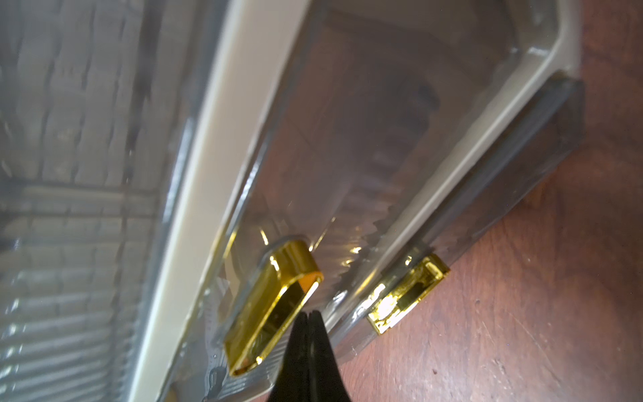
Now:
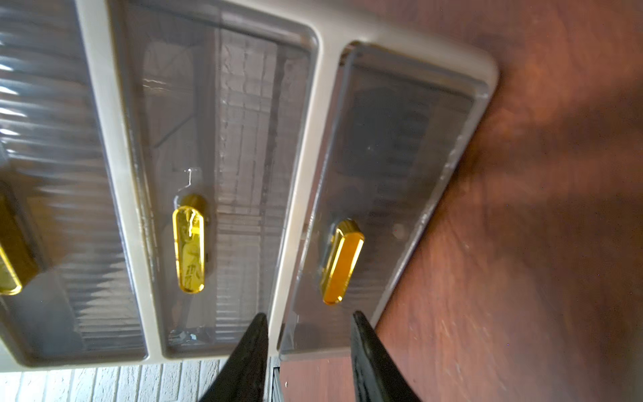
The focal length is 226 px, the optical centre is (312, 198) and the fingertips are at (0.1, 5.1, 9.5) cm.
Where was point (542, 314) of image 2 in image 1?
[618, 331]
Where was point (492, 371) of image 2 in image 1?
[547, 371]
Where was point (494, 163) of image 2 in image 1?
[579, 187]
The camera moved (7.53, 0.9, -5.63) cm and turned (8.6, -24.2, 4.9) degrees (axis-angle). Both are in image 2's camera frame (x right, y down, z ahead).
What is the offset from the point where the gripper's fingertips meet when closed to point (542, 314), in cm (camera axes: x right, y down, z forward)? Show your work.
In image 1: (618, 331)
Lens distortion: small
Corrected for the turn = (618, 331) rotated by (-8.6, 24.2, -4.9) degrees = (1758, 675)
Disparity in x = 1758 − 542 = 1216 px
Pixels from centre = 1758 − 312 = 1446 px
Depth = (focal length × move right − pixels from centre × move ahead) ÷ disparity = (226 × 7.53 − 1446 × (-5.63)) ÷ 1216 = (1701.78 − (-8140.98)) ÷ 1216 = 9842.76 ÷ 1216 = 8.1 cm
Right of the camera ≈ 8.3 cm
Down from the camera ≈ 3.9 cm
From the fingertips = (right, down, depth) − fingertips = (8.3, 3.9, 8.1) − (0.1, 5.1, 9.5) = (8.2, -1.2, -1.4) cm
Between the fingers? no
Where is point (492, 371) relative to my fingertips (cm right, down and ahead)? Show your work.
In image 1: (547, 371)
Lens distortion: small
Corrected for the turn = (547, 371) rotated by (-8.6, 24.2, -4.9) degrees = (1192, 678)
Disparity in x = 1192 − 492 = 700 px
Pixels from centre = 1192 − 312 = 880 px
Depth = (focal length × move right − pixels from centre × move ahead) ÷ disparity = (226 × 7.53 − 880 × (-5.63)) ÷ 700 = (1701.78 − (-4954.4)) ÷ 700 = 6656.18 ÷ 700 = 9.5 cm
Right of the camera ≈ 7.6 cm
Down from the camera ≈ 6.8 cm
From the fingertips = (right, down, depth) − fingertips = (7.6, 6.8, 9.5) − (0.1, 5.1, 9.5) = (7.5, 1.7, 0.0) cm
Between the fingers? no
